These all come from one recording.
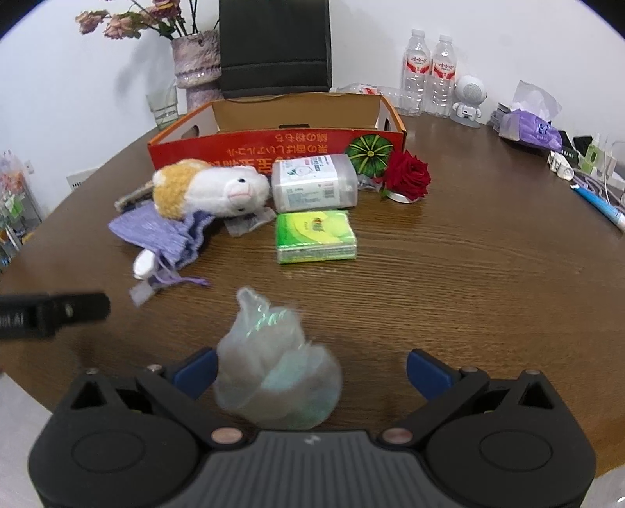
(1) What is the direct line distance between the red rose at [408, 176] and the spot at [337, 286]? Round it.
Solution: The distance is about 0.15 m.
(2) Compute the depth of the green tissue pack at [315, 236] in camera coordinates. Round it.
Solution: Estimated at 0.24 m.
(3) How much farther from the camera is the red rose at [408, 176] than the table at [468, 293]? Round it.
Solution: About 0.06 m.
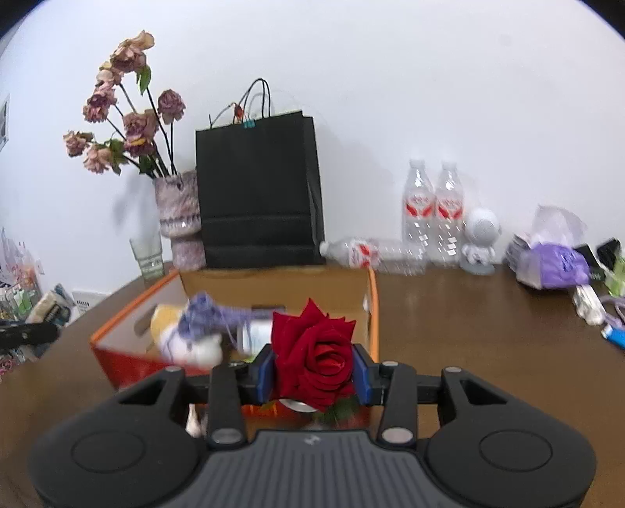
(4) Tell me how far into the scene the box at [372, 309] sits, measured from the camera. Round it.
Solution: 0.32 m from the camera.
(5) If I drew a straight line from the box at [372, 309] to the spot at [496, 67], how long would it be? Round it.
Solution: roughly 0.61 m
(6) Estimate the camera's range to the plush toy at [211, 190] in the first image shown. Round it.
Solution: 0.25 m or so.
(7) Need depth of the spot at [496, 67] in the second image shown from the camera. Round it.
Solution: Looks like 0.41 m.
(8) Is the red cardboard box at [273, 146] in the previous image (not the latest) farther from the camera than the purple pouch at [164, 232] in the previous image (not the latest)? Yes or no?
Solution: yes
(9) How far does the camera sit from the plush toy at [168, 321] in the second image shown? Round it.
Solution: Around 0.33 m.
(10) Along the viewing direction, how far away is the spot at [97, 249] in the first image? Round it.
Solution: The camera is 0.29 m from the spot at [97, 249] in the first image.
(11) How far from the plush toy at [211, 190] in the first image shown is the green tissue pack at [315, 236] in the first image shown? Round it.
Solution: About 0.11 m, straight-line.
